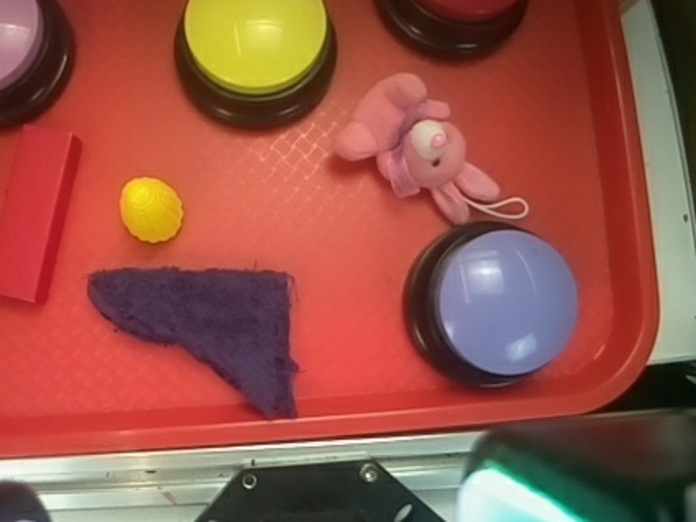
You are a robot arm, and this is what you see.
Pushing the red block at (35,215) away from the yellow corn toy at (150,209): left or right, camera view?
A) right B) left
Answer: B
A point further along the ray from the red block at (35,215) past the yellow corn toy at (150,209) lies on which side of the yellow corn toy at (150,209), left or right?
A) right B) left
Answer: A
